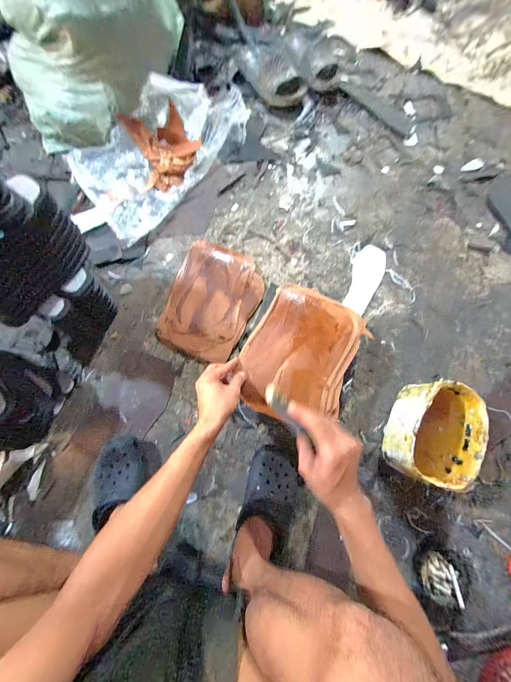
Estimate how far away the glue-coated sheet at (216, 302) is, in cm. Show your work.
Endpoints: (240, 253), (191, 358)
True size ≈ 29.6 cm
Size in pixels = sqrt((240 - 191)^2 + (358 - 253)^2) = 116 px
Focal length ≈ 260 px
Distance from the camera = focal length * true size / size in pixels = 260 * 29.6 / 116 = 66.3 cm
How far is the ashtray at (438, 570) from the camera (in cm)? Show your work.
Endpoints: (440, 542), (440, 607)
True size ≈ 13.2 cm
Size in pixels = 607 - 542 = 65 px
Distance from the camera = focal length * true size / size in pixels = 260 * 13.2 / 65 = 52.8 cm
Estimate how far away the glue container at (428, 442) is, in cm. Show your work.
Endpoints: (442, 379), (442, 488)
True size ≈ 22.9 cm
Size in pixels = 488 - 379 = 109 px
Distance from the camera = focal length * true size / size in pixels = 260 * 22.9 / 109 = 54.6 cm
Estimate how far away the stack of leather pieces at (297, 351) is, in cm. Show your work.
Endpoints: (326, 296), (274, 418)
True size ≈ 27.1 cm
Size in pixels = sqrt((326 - 274)^2 + (418 - 296)^2) = 133 px
Distance from the camera = focal length * true size / size in pixels = 260 * 27.1 / 133 = 53.0 cm
